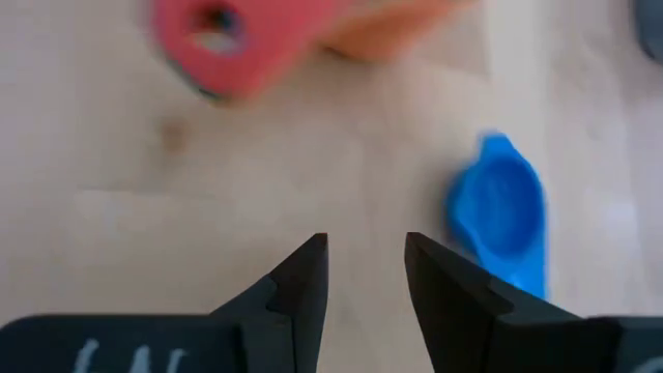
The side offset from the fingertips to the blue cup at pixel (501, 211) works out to 7 centimeters right.
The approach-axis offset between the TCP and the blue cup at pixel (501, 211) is 5 centimeters.
